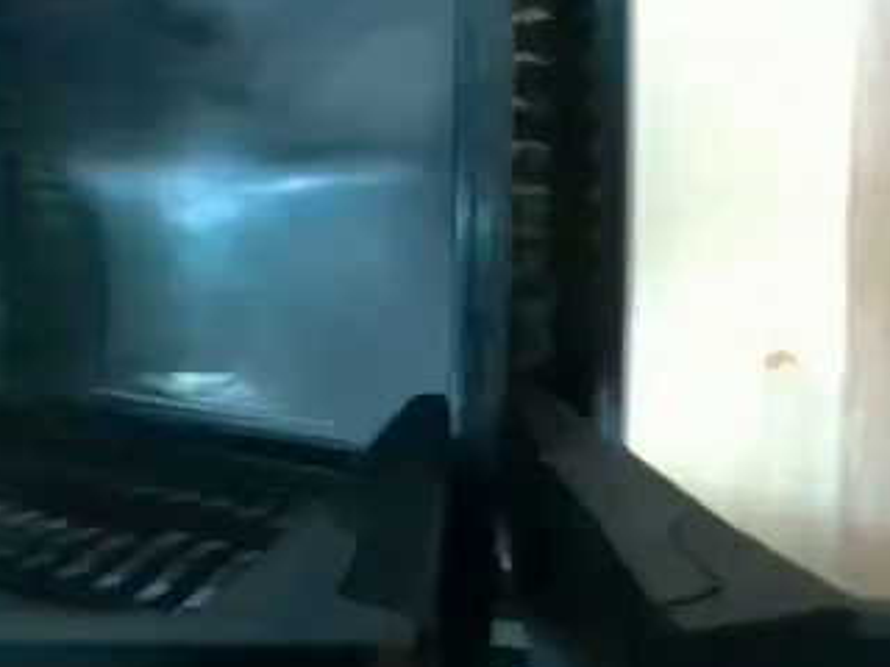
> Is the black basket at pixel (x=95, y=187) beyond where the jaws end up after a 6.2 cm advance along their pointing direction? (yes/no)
yes
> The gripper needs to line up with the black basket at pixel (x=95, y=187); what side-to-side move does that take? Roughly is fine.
8 cm to the left
